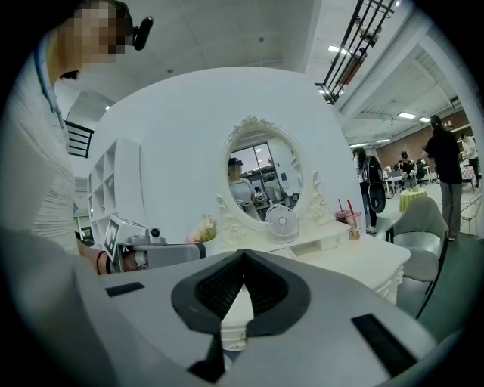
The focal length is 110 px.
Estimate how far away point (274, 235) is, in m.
0.56
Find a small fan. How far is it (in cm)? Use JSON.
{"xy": [283, 226], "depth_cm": 54.7}
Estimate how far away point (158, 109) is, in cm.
83.1
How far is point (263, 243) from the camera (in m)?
0.62
